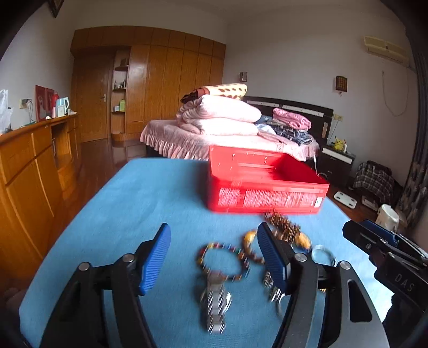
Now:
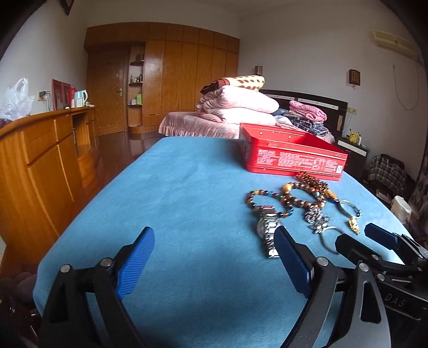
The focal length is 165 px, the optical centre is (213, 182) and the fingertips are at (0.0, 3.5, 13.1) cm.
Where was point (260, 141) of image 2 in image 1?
[222, 180]
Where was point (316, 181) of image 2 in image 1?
[288, 223]
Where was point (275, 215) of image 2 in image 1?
[222, 287]
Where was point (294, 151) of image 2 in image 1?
[263, 188]
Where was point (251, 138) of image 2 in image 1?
[212, 177]
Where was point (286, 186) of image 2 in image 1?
[248, 235]
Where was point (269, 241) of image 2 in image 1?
[210, 317]
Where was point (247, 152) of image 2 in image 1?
[210, 189]
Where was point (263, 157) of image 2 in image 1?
[225, 196]
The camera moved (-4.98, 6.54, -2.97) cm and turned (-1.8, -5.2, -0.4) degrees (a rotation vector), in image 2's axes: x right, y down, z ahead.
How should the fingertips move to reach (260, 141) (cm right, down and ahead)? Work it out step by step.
In image 1: (222, 180)
Lens distortion: too large to triangulate
Depth ≈ 28.9 cm
Right of the camera ≈ 8.7 cm
Down from the camera ≈ -7.6 cm
From the fingertips = (right, down, depth) - fingertips = (8.7, -7.6, 28.9) - (0.0, 3.5, 13.1) = (8.7, -11.1, 15.8) cm
Would closing now pinch that exact spot? no
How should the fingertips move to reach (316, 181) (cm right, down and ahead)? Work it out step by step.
In image 1: (288, 223)
Lens distortion: too large to triangulate
Depth ≈ 26.9 cm
Right of the camera ≈ 19.6 cm
Down from the camera ≈ -0.2 cm
From the fingertips = (right, down, depth) - fingertips = (19.6, -0.2, 26.9) - (0.0, 3.5, 13.1) = (19.6, -3.7, 13.8) cm
Would closing now pinch that exact spot? no
